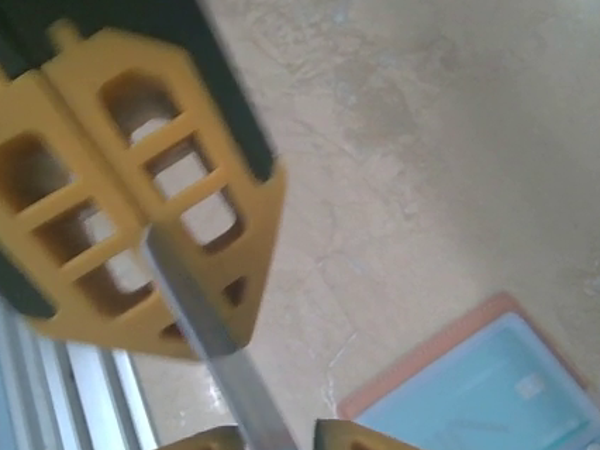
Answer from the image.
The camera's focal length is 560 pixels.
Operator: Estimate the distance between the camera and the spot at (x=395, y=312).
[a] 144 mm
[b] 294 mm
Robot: [b] 294 mm
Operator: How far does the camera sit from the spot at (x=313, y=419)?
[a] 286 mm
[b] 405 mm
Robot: [a] 286 mm
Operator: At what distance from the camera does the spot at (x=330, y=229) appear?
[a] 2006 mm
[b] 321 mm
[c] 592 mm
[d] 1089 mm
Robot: [b] 321 mm
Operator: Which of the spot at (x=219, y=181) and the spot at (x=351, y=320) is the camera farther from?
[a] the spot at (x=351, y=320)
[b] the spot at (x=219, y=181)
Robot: [a] the spot at (x=351, y=320)
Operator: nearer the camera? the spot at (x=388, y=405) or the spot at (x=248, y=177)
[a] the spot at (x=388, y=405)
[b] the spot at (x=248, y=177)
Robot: [b] the spot at (x=248, y=177)
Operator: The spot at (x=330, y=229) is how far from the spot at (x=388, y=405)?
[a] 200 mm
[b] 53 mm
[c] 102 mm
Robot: [c] 102 mm
